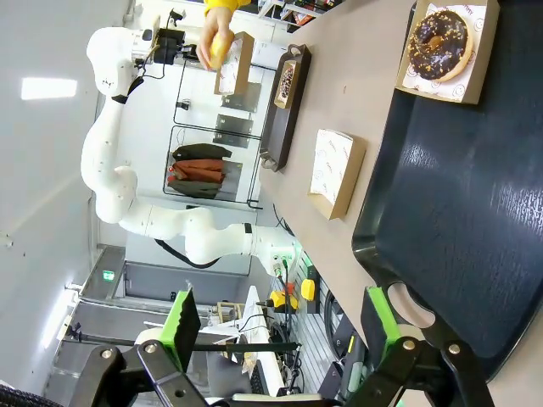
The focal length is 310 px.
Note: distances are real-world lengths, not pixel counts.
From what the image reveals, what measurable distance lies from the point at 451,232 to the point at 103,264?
461.5 centimetres

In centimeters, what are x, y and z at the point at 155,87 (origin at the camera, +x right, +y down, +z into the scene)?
(-156.7, -165.3, 370.2)

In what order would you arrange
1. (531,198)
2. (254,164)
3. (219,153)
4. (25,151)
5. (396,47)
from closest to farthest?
(531,198) → (396,47) → (25,151) → (219,153) → (254,164)

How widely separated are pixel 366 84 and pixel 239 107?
12.671ft

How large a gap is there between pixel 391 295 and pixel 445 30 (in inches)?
12.87

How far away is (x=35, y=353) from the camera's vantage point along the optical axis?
2.036 metres

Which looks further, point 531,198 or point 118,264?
point 118,264

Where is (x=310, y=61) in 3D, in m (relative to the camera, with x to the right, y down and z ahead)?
(0.106, -0.420, 0.791)

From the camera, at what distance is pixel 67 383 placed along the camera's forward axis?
90.26 inches

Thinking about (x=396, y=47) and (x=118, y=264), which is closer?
(x=396, y=47)

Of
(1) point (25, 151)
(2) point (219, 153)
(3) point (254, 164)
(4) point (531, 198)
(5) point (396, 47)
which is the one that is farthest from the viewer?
(3) point (254, 164)

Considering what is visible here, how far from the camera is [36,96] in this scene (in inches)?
70.62

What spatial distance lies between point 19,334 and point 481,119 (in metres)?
3.024

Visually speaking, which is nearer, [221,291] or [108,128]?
[108,128]

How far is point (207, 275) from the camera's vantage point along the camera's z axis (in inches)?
180.12

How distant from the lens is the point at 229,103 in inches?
160.02

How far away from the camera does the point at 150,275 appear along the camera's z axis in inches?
171.15

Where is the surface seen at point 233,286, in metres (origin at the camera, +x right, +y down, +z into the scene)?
(-0.610, 1.193, 4.731)

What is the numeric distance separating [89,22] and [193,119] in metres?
1.983

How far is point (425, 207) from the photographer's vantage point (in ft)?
1.096

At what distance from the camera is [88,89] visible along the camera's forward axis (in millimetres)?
2795

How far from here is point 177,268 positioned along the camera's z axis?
4435mm

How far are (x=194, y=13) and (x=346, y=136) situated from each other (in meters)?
4.023
